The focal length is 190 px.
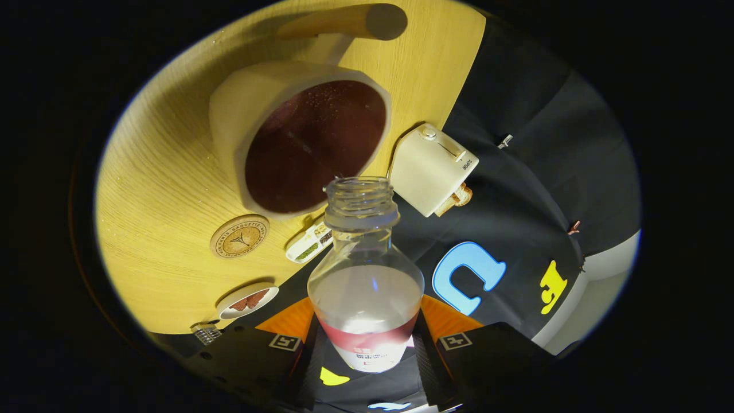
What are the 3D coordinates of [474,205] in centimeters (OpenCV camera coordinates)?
(44.3, -4.5, 72.7)

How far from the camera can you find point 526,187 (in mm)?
778

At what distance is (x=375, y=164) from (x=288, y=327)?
379mm

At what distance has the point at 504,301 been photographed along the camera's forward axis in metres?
0.59

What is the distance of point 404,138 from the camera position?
0.36m

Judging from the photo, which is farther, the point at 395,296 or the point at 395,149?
the point at 395,149

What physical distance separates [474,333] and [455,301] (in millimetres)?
676

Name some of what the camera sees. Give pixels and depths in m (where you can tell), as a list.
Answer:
- cream mug (246,115)
- wooden roller (350,22)
- clear plastic bottle (366,270)
- round wooden coaster (239,236): 0.206 m
- cream toaster (430,167): 0.344 m
- small white spice box (309,242): 0.381 m

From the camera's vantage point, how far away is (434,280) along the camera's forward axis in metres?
0.62

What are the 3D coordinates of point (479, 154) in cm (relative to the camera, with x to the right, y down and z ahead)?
(55.7, -35.9, 81.8)

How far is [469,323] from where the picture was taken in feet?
0.26

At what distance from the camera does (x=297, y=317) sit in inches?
3.69

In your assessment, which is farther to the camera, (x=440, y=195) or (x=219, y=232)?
(x=440, y=195)

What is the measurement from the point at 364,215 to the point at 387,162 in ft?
1.26

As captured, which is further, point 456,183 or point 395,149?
point 395,149

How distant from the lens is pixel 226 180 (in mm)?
140

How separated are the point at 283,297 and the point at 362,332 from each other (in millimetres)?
650

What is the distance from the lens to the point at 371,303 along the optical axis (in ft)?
0.26
